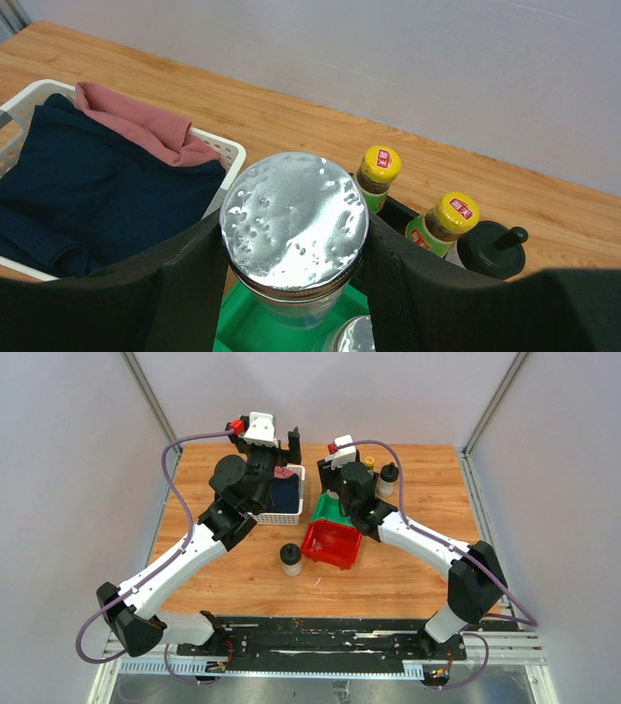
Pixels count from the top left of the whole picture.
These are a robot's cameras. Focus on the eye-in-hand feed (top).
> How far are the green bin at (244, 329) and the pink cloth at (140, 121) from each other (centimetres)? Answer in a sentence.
From the green bin at (244, 329) to the pink cloth at (140, 121) it is 27.8 cm.
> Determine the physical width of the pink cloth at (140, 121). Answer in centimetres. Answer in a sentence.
The pink cloth at (140, 121) has a width of 5.3 cm.
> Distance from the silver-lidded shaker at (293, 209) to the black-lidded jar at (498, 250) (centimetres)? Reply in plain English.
Straight-line distance, the black-lidded jar at (498, 250) to the silver-lidded shaker at (293, 209): 29.5 cm.
